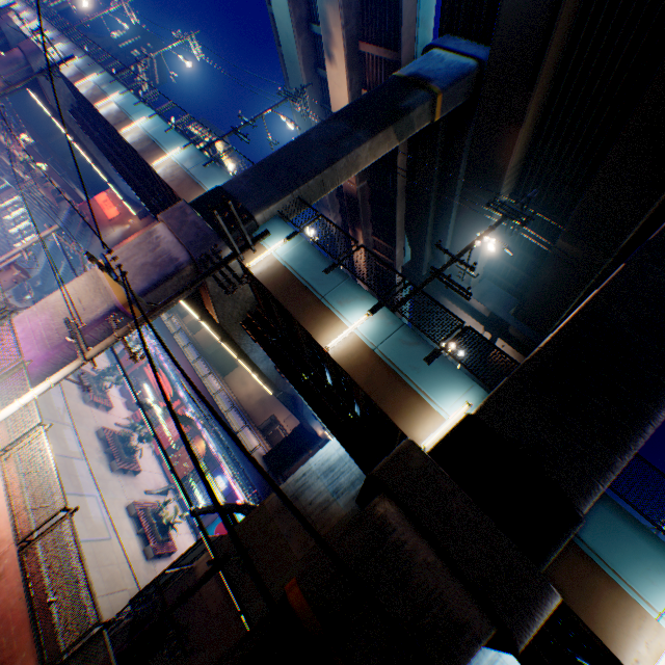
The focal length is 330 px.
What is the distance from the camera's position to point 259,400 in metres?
55.2

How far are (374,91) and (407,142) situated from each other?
6.32m

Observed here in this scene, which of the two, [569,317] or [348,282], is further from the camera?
[348,282]

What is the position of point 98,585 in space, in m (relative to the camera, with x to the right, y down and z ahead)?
(-11.99, 12.95, 17.02)

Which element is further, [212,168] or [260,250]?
[212,168]

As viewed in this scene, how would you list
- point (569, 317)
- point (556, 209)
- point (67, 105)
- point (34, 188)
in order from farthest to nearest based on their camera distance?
point (34, 188)
point (67, 105)
point (556, 209)
point (569, 317)

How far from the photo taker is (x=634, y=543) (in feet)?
24.2

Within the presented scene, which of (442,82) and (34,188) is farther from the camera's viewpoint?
(34,188)

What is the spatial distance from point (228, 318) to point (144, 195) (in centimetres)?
1378

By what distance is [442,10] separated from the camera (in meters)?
17.3

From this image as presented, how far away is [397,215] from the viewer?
30.1m

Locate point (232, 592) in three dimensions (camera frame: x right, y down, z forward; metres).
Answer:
(-4.24, 11.01, 14.06)

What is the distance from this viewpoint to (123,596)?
17.8 meters

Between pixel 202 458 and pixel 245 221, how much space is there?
47.8 feet

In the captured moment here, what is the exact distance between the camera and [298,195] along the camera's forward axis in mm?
14547

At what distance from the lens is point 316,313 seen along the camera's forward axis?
38.4 ft

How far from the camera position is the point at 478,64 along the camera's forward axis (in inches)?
650

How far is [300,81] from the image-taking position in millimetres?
25969

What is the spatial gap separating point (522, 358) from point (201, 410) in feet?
87.7

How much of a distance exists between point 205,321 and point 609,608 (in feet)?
55.3

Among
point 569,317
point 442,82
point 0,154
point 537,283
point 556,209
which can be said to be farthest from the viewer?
point 0,154

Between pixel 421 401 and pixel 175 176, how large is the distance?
16535 millimetres

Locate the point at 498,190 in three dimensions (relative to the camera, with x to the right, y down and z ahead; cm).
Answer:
(981, -840, 1969)
